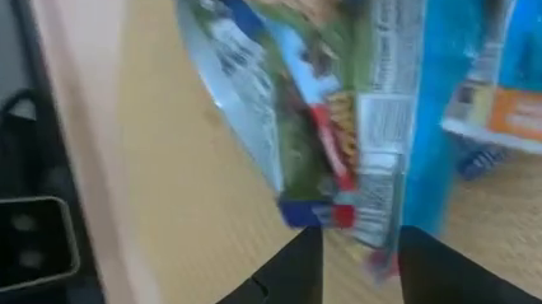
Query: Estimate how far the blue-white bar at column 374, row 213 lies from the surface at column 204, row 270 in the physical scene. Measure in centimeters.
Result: 11.0 centimeters
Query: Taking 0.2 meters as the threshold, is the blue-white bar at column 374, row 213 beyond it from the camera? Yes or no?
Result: no
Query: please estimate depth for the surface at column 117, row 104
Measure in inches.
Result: 9.1 inches
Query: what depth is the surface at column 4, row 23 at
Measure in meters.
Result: 0.284 meters
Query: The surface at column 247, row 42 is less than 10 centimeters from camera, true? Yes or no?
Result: no
